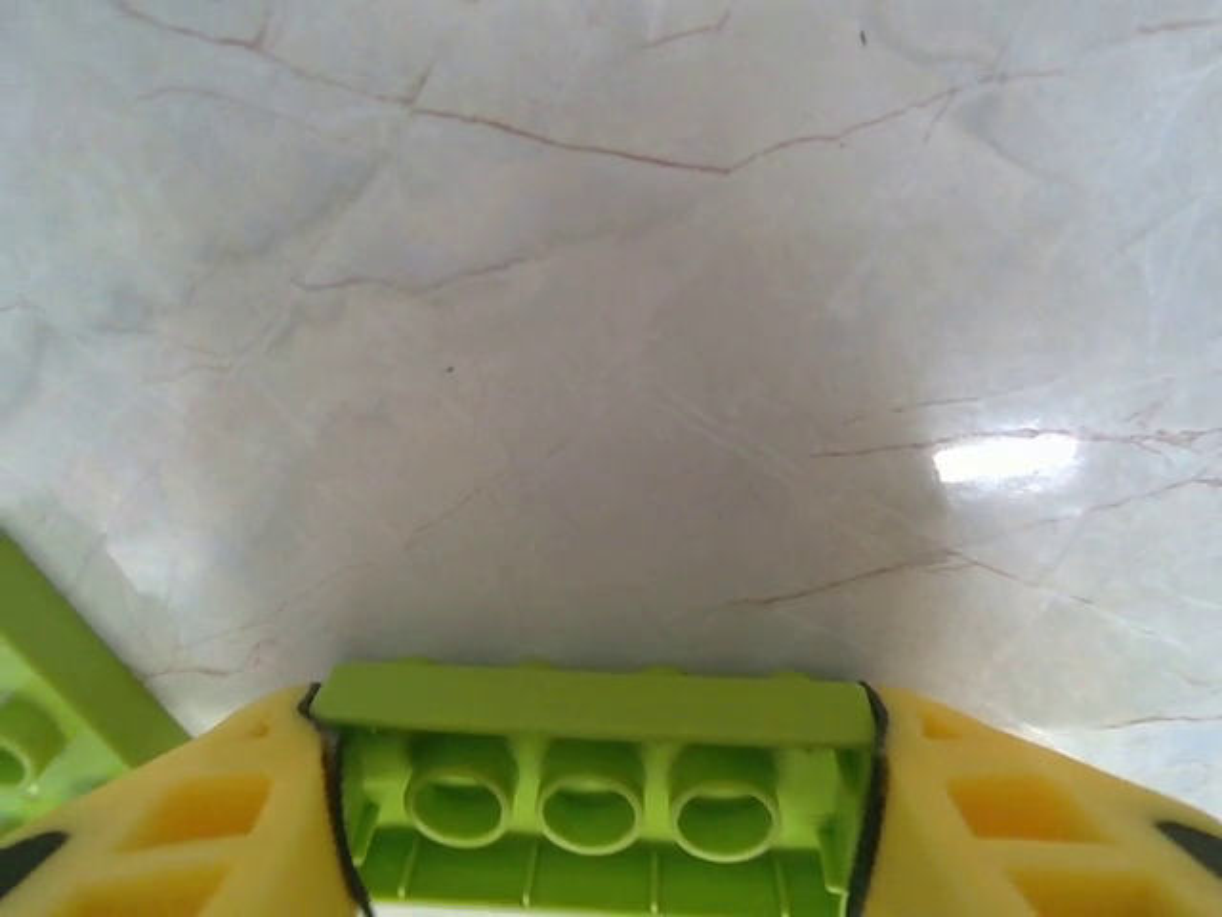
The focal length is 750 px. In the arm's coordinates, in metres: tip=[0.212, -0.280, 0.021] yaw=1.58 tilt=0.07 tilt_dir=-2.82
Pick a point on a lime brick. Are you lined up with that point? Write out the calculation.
Lime brick: at (596, 803)
Where the gripper would land: (606, 744)
Offset right in the picture ≈ -0.002 m
Offset up in the picture ≈ -0.003 m
Picture right, in the arm's axes = (cos(yaw), sin(yaw)) = (cos(1.58), sin(1.58)) = (-0.009, 1.000)
Picture up, in the arm's axes = (-sin(yaw), cos(yaw)) = (-1.000, -0.009)
Move = offset right * picture right + offset up * picture up = -0.002 * (-0.009, 1.000) + (-0.003) * (-1.000, -0.009) = (0.003, -0.002) m
New position = tip + move = (0.212, -0.280) + (0.003, -0.002) = (0.215, -0.282) m
Length of the move = sqrt(0.003^2 + (-0.002)^2) = 0.004 m
Lined up (within 0.02 m)? 0.004 < 0.02, so yes
